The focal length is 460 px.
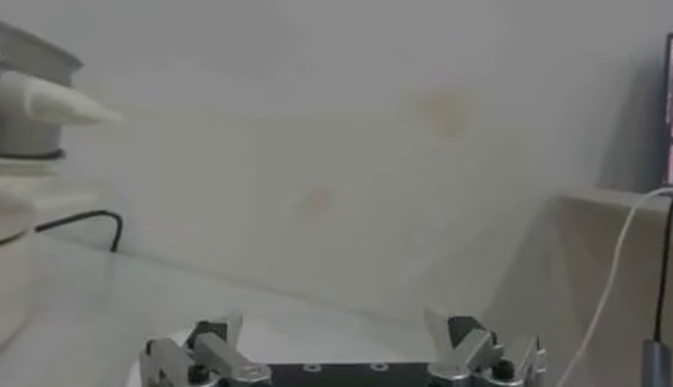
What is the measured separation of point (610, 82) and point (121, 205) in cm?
73.8

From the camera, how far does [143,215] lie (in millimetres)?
624

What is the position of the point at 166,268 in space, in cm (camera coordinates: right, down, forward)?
(-23.3, 10.2, 61.4)

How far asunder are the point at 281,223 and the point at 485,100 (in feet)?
1.137

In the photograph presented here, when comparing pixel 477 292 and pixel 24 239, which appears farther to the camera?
pixel 477 292

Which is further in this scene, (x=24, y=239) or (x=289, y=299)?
(x=289, y=299)

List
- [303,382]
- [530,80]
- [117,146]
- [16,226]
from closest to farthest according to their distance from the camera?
1. [303,382]
2. [16,226]
3. [117,146]
4. [530,80]

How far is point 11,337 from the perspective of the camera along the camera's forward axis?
340 millimetres

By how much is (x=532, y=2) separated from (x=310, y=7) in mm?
322

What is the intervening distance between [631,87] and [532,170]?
0.200m

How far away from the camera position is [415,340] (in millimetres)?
620

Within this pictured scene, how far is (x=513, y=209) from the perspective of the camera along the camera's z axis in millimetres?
708

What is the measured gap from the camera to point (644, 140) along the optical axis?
2.419 ft

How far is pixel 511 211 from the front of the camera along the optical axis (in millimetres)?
708

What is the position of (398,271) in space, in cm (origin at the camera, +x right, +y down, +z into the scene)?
(9.2, 11.6, 68.7)

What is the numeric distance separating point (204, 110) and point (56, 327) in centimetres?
34.2

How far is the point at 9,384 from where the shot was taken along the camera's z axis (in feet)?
0.957

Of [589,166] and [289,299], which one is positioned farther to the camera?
[589,166]

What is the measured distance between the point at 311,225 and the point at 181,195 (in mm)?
186

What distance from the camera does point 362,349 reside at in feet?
1.738

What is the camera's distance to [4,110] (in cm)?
26.4

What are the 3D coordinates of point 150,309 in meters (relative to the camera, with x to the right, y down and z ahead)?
(-0.196, 0.122, 0.472)

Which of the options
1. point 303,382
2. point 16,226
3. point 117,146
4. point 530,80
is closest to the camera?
point 303,382
